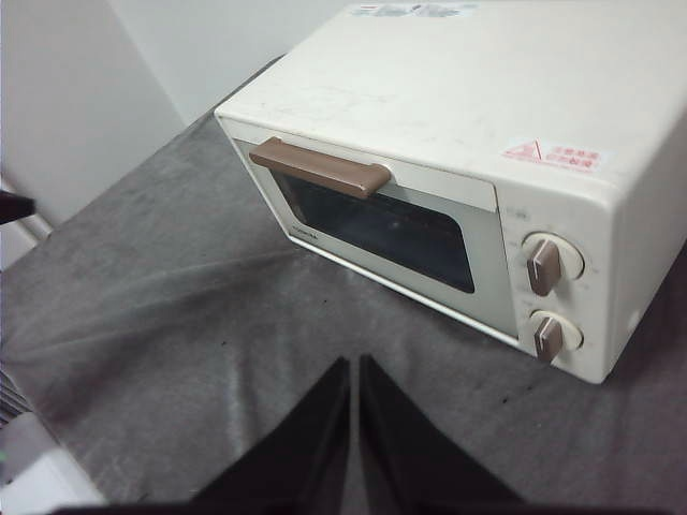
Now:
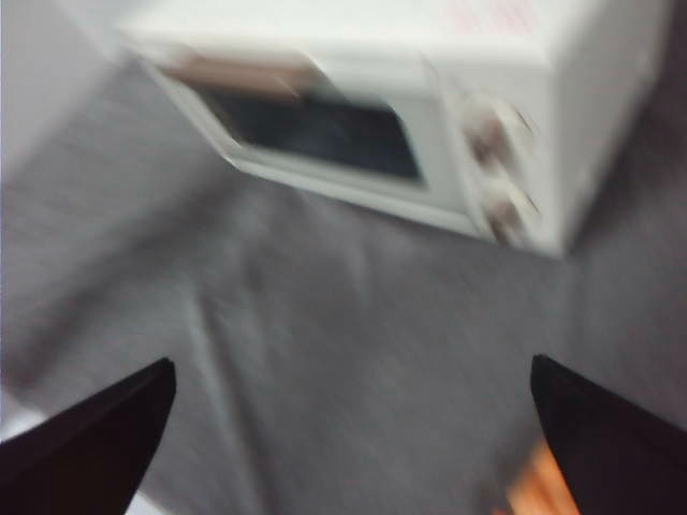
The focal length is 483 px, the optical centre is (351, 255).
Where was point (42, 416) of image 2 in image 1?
[72, 458]
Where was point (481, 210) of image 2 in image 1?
[528, 325]
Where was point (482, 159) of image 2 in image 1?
[536, 283]
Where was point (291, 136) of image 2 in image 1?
[351, 225]
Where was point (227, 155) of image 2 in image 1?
[287, 230]
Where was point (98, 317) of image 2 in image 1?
[140, 365]
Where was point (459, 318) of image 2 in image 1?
[495, 429]
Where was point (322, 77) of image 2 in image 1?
[392, 182]
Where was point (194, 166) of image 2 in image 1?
[254, 234]
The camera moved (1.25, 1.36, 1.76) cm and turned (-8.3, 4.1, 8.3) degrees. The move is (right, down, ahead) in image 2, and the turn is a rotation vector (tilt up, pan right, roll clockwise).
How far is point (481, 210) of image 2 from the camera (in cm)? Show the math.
Match in image 1: (528, 325)
Lens distortion: small
With the camera's turn undone = (528, 325) rotated by (8.3, -4.1, -8.3) degrees = (492, 231)
Shift in y = 231 − 210 = 21 px
Pixels from centre = 231 − 255 = -24 px
Depth = (focal length × move down − pixels from centre × move ahead) / shift = (483 × 1.36 − (-24) × 1.76) / 21 = (656.88 − (-42.24)) / 21 = 699.12 / 21 = 33.3 cm
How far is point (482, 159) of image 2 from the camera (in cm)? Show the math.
Match in image 1: (536, 283)
Lens distortion: small
With the camera's turn undone = (536, 283) rotated by (8.3, -4.1, -8.3) degrees = (495, 189)
Shift in y = 189 − 159 = 30 px
Pixels from centre = 189 − 255 = -66 px
Depth = (focal length × move down − pixels from centre × move ahead) / shift = (483 × 1.36 − (-66) × 1.76) / 30 = (656.88 − (-116.16)) / 30 = 773.04 / 30 = 25.8 cm
